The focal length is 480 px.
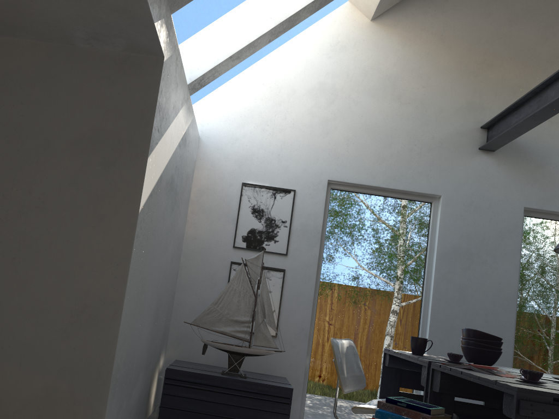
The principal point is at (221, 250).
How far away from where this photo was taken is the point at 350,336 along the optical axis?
162 inches

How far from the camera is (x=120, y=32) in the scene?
2.28 metres

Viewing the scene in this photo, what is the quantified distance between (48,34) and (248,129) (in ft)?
7.08

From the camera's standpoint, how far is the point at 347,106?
4.24 m

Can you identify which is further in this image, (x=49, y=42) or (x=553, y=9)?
(x=553, y=9)

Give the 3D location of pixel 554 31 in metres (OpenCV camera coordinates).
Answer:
(2.99, -1.95, 4.25)

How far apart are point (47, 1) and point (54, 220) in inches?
39.1

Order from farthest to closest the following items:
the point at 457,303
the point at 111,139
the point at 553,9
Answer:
the point at 553,9, the point at 457,303, the point at 111,139

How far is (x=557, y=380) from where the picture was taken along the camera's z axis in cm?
254

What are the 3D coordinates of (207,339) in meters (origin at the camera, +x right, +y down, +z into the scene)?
(-0.12, 0.76, 4.06)

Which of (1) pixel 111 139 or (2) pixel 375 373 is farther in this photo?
(2) pixel 375 373

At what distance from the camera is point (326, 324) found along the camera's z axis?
4.13 metres

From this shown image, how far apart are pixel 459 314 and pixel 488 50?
2.37 metres

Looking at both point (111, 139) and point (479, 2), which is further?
point (479, 2)

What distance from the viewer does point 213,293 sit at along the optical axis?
410 centimetres

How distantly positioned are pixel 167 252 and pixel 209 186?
1.04 meters

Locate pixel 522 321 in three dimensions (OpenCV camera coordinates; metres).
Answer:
(2.56, 0.60, 4.05)

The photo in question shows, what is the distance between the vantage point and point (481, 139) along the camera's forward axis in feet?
13.7

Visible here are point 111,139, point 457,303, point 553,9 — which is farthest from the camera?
point 553,9

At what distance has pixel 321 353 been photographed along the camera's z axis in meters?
4.10

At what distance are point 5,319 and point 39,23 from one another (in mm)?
1448

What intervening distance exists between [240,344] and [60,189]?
7.22 feet

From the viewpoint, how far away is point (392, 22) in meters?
4.32
